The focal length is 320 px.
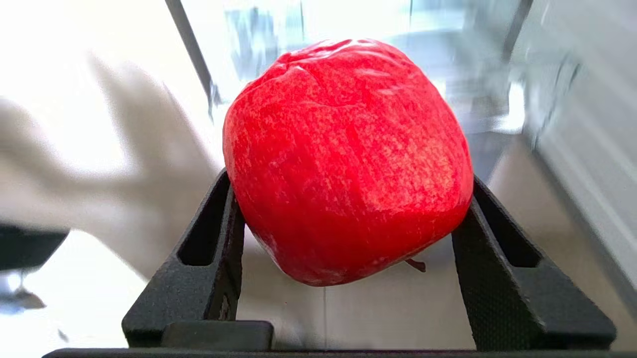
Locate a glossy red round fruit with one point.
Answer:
(348, 159)

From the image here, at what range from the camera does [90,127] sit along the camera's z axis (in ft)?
2.351

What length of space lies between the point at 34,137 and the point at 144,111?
28.1cm

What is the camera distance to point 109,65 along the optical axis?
1.991 ft

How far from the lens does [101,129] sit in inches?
28.47

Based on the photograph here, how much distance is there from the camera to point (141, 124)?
2.350 ft

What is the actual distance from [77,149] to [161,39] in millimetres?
396

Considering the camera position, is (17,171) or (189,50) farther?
(17,171)

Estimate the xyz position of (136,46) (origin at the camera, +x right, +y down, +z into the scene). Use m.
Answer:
(-0.330, -0.243, 0.579)

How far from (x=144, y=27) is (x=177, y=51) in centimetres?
6.3

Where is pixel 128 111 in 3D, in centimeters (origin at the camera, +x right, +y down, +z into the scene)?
(-40.9, -14.9, 69.1)

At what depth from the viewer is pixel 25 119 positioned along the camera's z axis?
27.26 inches

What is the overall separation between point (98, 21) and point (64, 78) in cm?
16.2

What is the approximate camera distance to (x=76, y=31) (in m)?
0.555

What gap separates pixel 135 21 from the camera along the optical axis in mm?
544

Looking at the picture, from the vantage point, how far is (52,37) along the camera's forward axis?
0.561 meters
